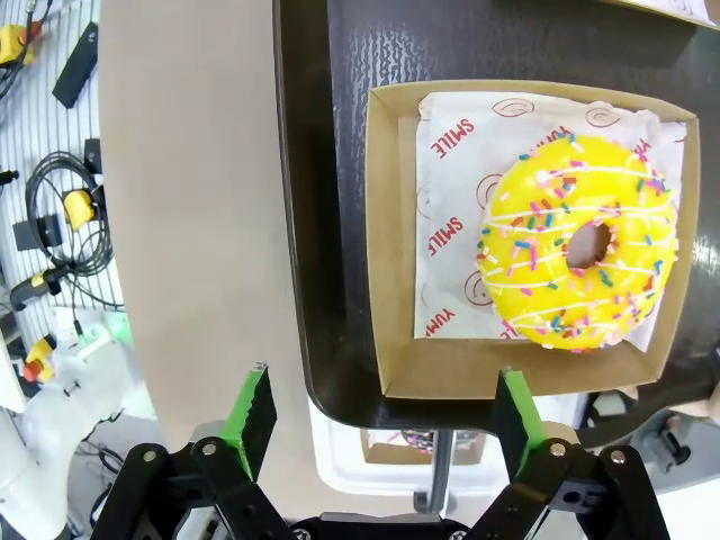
Along the camera's viewing axis, pixel (x=451, y=502) is 19 inches out.
The straight-line distance between pixel (x=159, y=32) and pixel (x=297, y=366) is 17 inches.
The camera is separated from pixel (x=159, y=32) by 14 inches.
Along the camera's viewing axis, pixel (x=183, y=150) is 16 inches out.
Between pixel (x=93, y=365) and pixel (x=297, y=366), the one closer to the camera is pixel (x=297, y=366).
Along the camera's viewing axis, pixel (x=54, y=505) is 16 inches out.
Measured from the camera, pixel (x=66, y=214) is 22 inches away.
